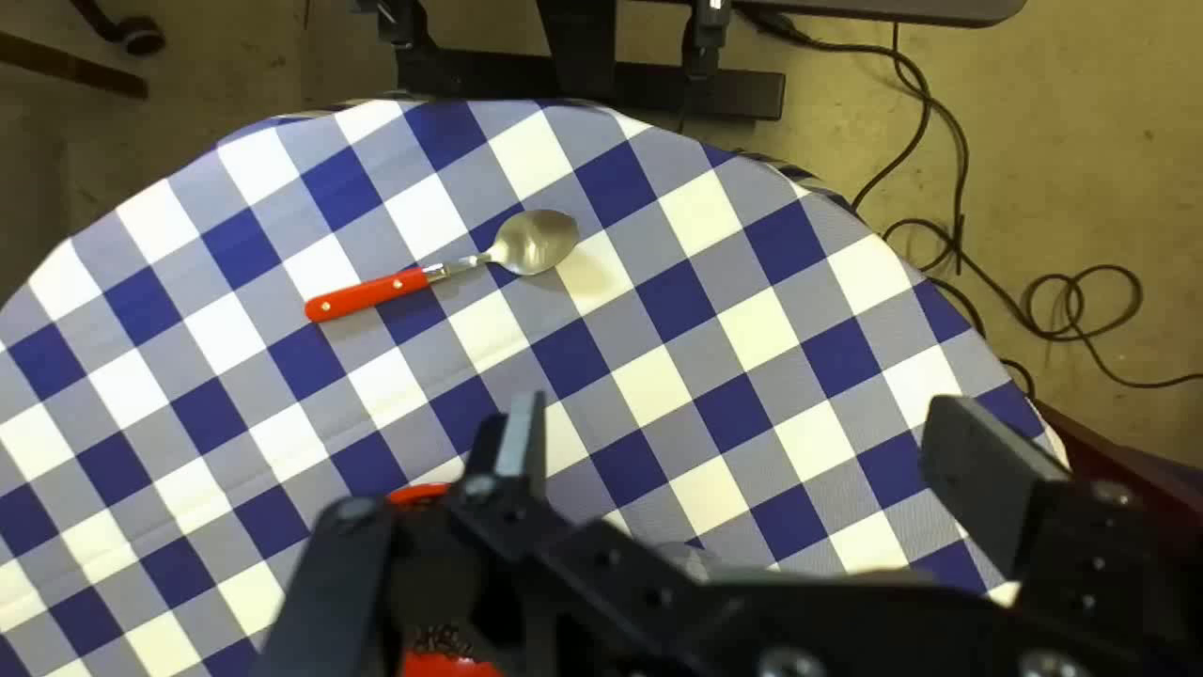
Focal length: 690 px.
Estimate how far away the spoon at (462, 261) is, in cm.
45.8
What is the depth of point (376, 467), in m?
0.48
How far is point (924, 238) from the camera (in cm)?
123.8
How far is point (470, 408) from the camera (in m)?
0.48
